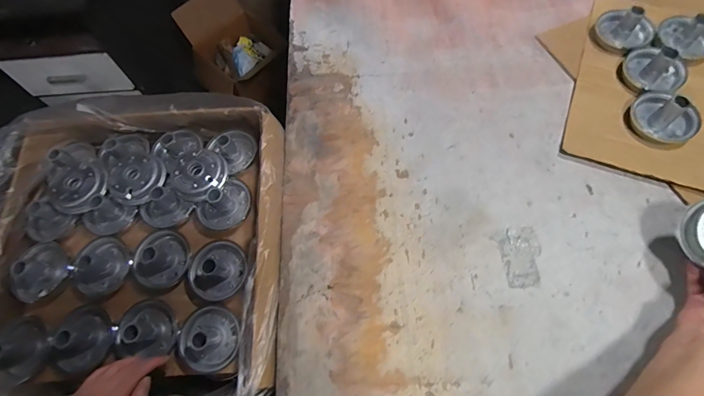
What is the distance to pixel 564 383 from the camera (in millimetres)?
448

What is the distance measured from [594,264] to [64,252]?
2.755 ft

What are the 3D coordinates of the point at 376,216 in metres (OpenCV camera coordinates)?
(0.038, 0.028, 0.552)

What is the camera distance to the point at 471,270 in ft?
1.673

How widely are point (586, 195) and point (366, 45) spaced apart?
461 millimetres

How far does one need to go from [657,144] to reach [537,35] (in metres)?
0.285

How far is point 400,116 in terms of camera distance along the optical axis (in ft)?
2.059

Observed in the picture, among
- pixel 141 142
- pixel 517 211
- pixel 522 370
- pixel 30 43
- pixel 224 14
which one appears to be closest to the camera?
pixel 522 370

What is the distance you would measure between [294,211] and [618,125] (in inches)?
21.19

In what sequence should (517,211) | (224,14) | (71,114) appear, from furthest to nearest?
(224,14), (71,114), (517,211)

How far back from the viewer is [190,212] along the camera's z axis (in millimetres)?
617

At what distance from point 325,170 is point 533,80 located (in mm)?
405

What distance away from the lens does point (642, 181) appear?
0.547 m

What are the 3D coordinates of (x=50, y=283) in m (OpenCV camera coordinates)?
(-0.495, 0.141, 0.598)

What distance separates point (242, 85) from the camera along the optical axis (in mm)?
1203

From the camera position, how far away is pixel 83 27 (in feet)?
3.083

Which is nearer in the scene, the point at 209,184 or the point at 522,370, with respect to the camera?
the point at 522,370

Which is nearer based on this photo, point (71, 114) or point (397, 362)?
point (397, 362)

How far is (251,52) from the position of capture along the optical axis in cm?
132.5

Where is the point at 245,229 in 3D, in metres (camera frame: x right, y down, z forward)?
(-0.177, 0.053, 0.601)

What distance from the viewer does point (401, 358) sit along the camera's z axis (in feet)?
1.545

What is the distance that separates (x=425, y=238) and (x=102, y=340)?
0.524 metres
